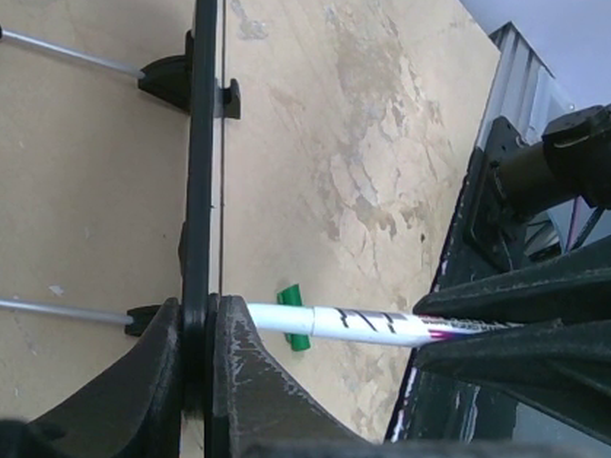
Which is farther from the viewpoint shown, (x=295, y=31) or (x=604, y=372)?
(x=295, y=31)

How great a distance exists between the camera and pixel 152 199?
0.37m

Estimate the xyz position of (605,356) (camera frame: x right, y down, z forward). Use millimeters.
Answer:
(79, 33, 175)

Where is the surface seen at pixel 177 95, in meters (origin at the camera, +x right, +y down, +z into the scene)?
(-0.084, -0.086, 0.397)

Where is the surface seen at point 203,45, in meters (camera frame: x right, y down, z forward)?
(-0.027, -0.048, 0.159)

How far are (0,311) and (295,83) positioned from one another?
0.30 m

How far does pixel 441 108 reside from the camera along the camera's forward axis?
2.109ft

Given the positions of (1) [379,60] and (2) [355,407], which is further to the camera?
(1) [379,60]

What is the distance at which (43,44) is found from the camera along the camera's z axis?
34.7cm

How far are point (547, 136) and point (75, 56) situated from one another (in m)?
0.42

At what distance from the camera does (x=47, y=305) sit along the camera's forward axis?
0.30m

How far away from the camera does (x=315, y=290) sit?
1.423 ft

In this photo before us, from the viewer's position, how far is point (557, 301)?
0.648 feet

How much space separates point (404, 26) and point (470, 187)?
182 millimetres

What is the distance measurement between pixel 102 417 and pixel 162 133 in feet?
1.07

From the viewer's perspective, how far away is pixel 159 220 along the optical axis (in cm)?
36.5

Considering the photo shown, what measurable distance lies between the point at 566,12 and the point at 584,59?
69mm

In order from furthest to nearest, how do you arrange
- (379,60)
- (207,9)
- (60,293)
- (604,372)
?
(379,60), (60,293), (604,372), (207,9)

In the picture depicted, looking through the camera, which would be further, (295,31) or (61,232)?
(295,31)

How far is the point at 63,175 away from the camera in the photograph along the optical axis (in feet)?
1.09

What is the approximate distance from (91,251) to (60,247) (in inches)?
0.68

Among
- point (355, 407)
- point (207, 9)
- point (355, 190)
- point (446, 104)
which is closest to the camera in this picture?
point (207, 9)

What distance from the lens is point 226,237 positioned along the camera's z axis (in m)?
0.40
